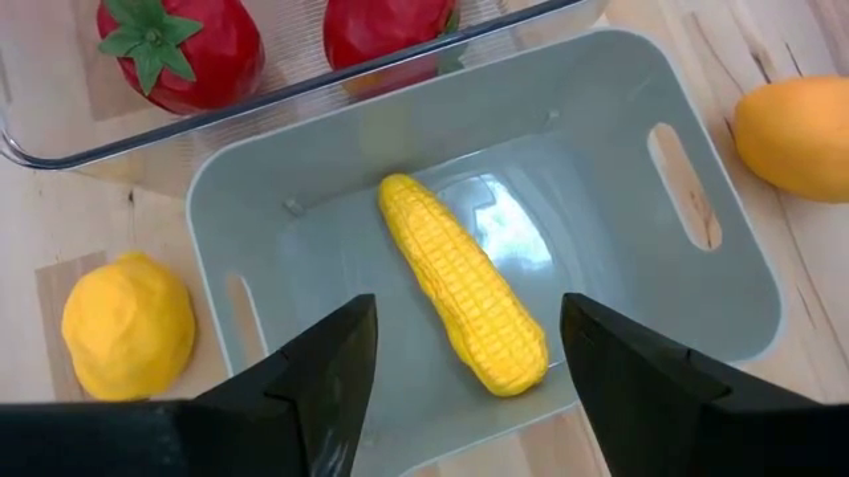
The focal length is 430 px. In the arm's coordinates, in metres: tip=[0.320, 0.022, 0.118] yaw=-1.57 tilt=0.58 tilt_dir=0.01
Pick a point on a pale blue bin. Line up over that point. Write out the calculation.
Pale blue bin: at (584, 172)
Where the gripper would land: (453, 326)
Gap right in the picture ≈ 0.075 m
Gap up in the picture ≈ 0.085 m
Picture right, in the arm's axes = (cos(yaw), sin(yaw)) = (cos(-1.57), sin(-1.57)) = (0.001, -1.000)
Picture up, in the arm's axes = (-sin(yaw), cos(yaw)) = (1.000, 0.001)
Move = gap right · picture right + gap up · picture up = 0.075 · (0.001, -1.000) + 0.085 · (1.000, 0.001) = (0.085, -0.075) m
Target = tip + move = (0.320, 0.022) + (0.085, -0.075) = (0.405, -0.053) m
Distance to move = √(0.085² + (-0.075)²) = 0.113 m
Lined up already (within 0.02 m)? 0.113 ≥ 0.02, so no
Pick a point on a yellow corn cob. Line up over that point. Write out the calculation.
Yellow corn cob: at (458, 285)
Where the gripper would land: (453, 326)
Gap right in the picture ≈ 0.002 m
Gap up in the picture ≈ 0.019 m
Picture right, in the arm's axes = (cos(yaw), sin(yaw)) = (cos(-1.57), sin(-1.57)) = (0.001, -1.000)
Picture up, in the arm's axes = (-sin(yaw), cos(yaw)) = (1.000, 0.001)
Move = gap right · picture right + gap up · picture up = 0.002 · (0.001, -1.000) + 0.019 · (1.000, 0.001) = (0.019, -0.002) m
Target = tip + move = (0.320, 0.022) + (0.019, -0.002) = (0.339, 0.020) m
Distance to move = √(0.019² + (-0.002)²) = 0.019 m
Lined up already (within 0.02 m)? 0.019 < 0.02, so yes
